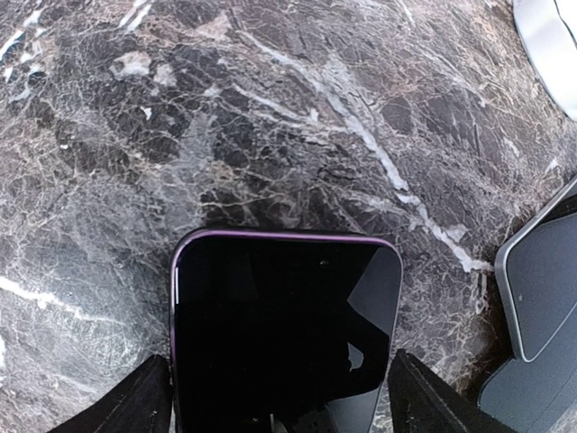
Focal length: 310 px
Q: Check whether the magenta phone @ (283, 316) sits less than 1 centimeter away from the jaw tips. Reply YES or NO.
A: NO.
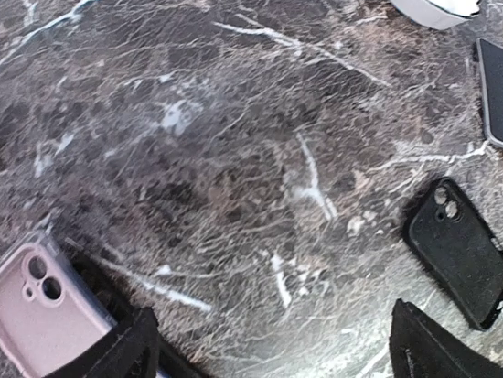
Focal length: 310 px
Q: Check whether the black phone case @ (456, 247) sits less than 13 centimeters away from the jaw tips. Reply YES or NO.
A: NO.
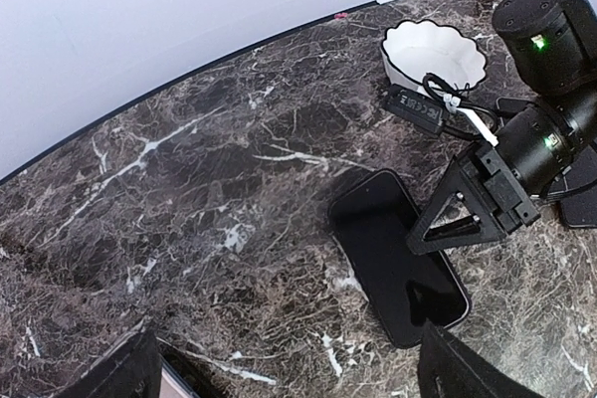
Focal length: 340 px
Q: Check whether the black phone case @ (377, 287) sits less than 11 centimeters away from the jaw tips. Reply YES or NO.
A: NO.
